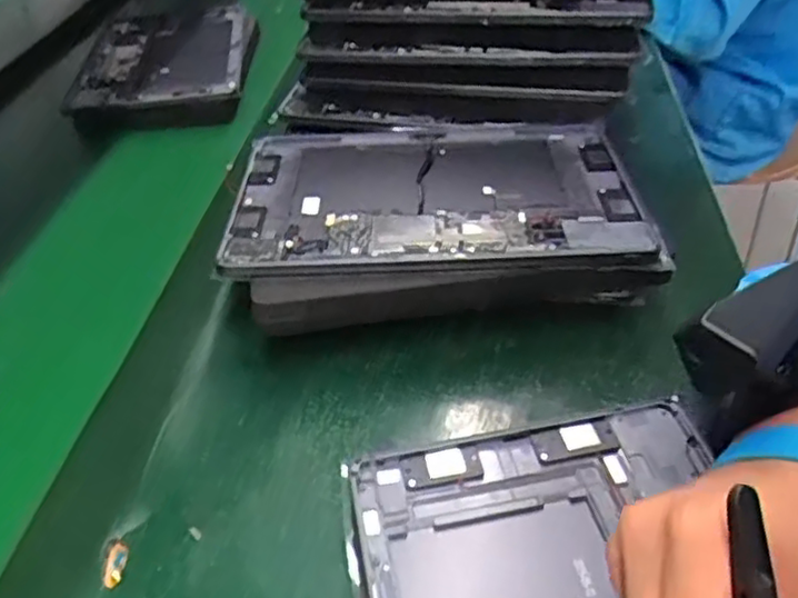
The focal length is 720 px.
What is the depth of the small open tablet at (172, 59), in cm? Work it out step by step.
Endpoints: (75, 76), (251, 63)
Physical span ≈ 19.5 cm
Apparent span = √((251 - 75)² + (76 - 63)²) = 176 px
Depth = focal length × physical span / apparent span = 720 × 19.5 / 176 = 79.8 cm
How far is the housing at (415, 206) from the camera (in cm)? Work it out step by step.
Endpoints: (219, 246), (660, 235)
Physical span ≈ 30.3 cm
Apparent span = √((660 - 219)² + (246 - 235)²) = 441 px
Depth = focal length × physical span / apparent span = 720 × 30.3 / 441 = 49.5 cm
